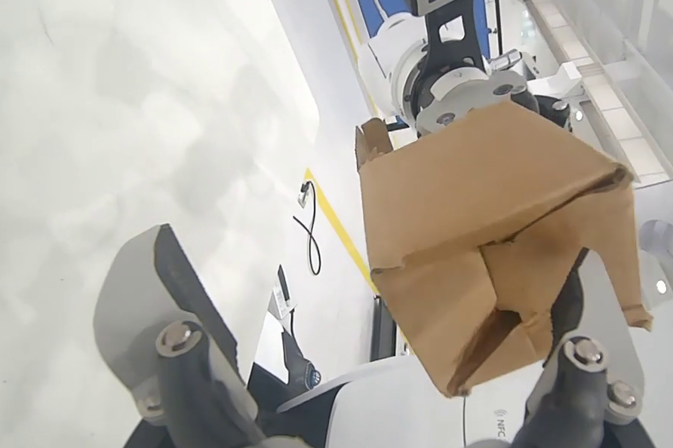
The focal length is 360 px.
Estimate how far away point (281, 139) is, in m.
0.486
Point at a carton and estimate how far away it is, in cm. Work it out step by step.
Position in the image: (490, 205)
Opposite edges: (376, 285), (633, 192)
Size in pixels = √((633 − 376)² + (285 − 192)²) = 273 px
Actual size ≈ 8.2 cm
Depth = focal length × actual size ÷ size in pixels = 360 × 8.2 ÷ 273 = 10.8 cm
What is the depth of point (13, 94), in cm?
18.5
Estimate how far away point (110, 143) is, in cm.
24.2
